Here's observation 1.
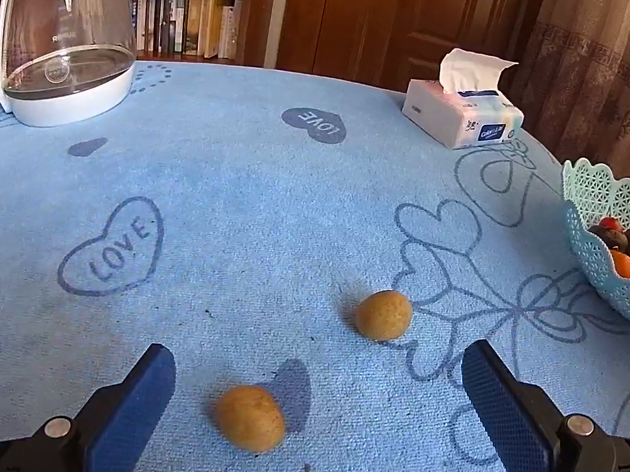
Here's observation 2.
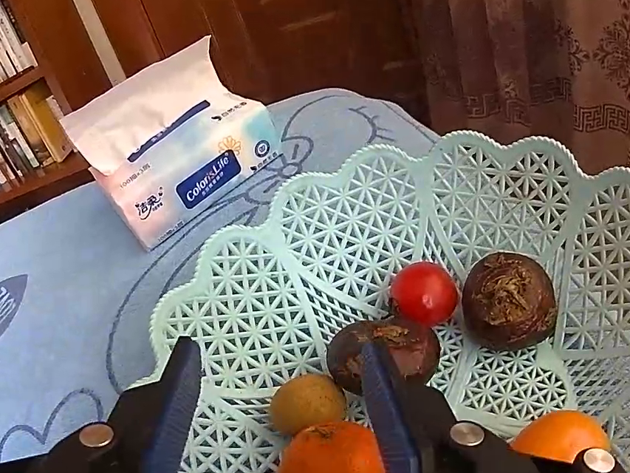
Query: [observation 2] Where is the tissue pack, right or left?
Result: left
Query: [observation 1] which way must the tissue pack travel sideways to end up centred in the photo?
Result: left
